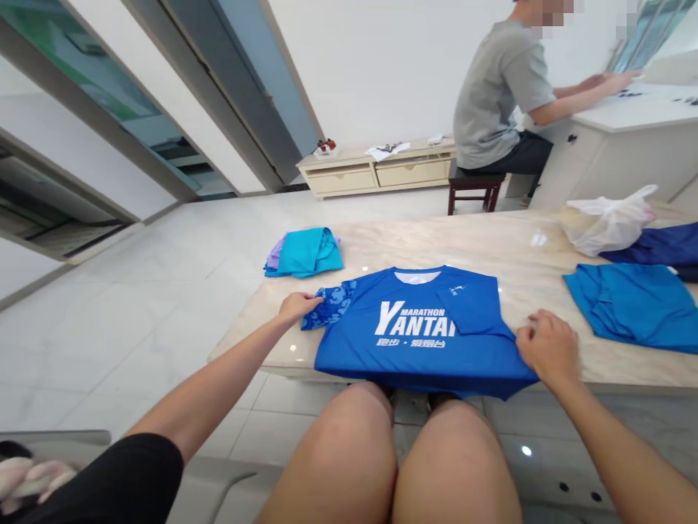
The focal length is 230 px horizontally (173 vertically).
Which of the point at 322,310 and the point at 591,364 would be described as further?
the point at 322,310

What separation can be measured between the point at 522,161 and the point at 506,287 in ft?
3.192

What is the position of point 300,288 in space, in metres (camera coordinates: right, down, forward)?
(-0.146, 0.108, 0.740)

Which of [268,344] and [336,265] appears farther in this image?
[336,265]

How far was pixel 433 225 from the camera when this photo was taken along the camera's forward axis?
82.7cm

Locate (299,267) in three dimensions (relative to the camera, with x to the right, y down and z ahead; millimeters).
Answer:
(-151, 22, 761)

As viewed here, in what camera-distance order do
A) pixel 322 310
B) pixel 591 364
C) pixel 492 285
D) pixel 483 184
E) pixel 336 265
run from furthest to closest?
1. pixel 483 184
2. pixel 336 265
3. pixel 322 310
4. pixel 492 285
5. pixel 591 364

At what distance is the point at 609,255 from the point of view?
0.487 metres

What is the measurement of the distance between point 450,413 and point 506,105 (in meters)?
1.287

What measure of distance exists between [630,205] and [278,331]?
0.867 m

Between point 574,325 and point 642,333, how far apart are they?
0.100m

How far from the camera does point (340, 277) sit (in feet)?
2.420

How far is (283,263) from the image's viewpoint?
0.795 metres

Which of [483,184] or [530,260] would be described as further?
[483,184]

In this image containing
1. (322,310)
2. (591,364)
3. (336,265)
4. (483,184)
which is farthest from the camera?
(483,184)

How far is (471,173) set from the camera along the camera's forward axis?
108.7cm

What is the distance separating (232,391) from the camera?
356 millimetres

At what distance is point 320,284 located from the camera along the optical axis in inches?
28.74

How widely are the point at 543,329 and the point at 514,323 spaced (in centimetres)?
6.5

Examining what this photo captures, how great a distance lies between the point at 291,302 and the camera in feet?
1.811

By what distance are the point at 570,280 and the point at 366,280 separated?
0.527 m

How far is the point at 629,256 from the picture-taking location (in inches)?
17.72

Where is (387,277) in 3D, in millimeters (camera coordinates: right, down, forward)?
(114, 62, 653)
